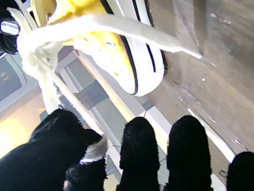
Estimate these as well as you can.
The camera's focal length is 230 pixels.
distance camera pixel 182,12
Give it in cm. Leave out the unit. 15
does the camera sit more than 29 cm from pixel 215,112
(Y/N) N
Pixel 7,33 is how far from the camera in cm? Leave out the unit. 26
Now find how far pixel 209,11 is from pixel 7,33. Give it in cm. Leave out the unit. 22
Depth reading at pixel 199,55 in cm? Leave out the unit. 16
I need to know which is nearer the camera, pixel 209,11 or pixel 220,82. pixel 209,11
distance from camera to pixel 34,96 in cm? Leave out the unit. 83
